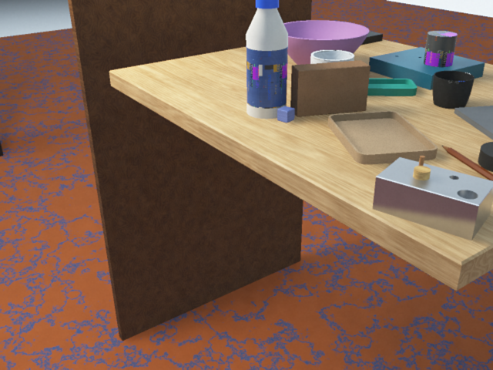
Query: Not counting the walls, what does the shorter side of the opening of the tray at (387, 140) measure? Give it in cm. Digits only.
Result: 9.1
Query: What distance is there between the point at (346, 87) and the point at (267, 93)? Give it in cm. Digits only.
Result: 11.1
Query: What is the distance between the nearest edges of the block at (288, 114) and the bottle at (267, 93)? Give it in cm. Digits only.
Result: 0.5
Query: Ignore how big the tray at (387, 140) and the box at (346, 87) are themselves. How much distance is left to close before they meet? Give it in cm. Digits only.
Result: 3.3
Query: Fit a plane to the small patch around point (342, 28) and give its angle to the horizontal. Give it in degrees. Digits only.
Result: 64
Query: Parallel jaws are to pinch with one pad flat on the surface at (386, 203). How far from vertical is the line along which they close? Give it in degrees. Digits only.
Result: 90
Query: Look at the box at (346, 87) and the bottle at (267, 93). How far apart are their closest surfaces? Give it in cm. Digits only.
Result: 0.7
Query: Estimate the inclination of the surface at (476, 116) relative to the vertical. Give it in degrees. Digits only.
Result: 90
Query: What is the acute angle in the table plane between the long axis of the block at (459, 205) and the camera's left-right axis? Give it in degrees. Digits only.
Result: 37
